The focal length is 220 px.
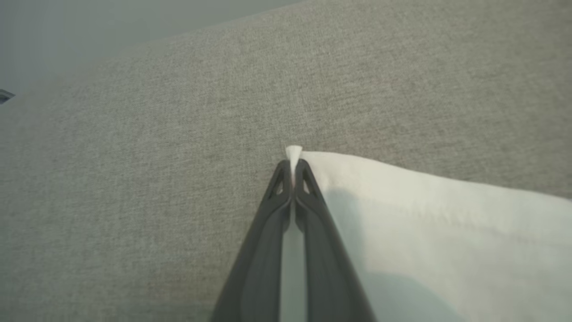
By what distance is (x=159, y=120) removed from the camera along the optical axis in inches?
4.93

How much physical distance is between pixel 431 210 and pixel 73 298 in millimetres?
173

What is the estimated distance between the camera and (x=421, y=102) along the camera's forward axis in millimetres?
102

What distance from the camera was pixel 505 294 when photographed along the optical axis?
0.240ft

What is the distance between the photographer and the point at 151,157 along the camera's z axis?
11.8 centimetres

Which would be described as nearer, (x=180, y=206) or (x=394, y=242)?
(x=394, y=242)

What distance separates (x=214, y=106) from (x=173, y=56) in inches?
2.29

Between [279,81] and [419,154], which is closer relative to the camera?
[419,154]

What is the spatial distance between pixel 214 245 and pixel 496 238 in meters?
0.114

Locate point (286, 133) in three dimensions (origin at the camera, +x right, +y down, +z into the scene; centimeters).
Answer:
(0.1, -1.0, 10.8)

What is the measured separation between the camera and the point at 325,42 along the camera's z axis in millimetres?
126

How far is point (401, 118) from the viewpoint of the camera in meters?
0.101

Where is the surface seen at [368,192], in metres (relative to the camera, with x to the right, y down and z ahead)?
(0.035, 0.017, 0.091)

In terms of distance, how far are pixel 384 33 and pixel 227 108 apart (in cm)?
9.8

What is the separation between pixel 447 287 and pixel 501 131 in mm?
70

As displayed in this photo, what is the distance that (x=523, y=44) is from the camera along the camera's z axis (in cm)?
10.4

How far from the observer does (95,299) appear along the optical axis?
0.099m

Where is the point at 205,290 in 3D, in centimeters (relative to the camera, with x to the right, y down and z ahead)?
(-3.4, 5.9, 9.1)

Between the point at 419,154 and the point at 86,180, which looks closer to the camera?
the point at 419,154

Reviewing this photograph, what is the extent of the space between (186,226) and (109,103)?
0.103m

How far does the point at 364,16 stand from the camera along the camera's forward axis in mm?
129
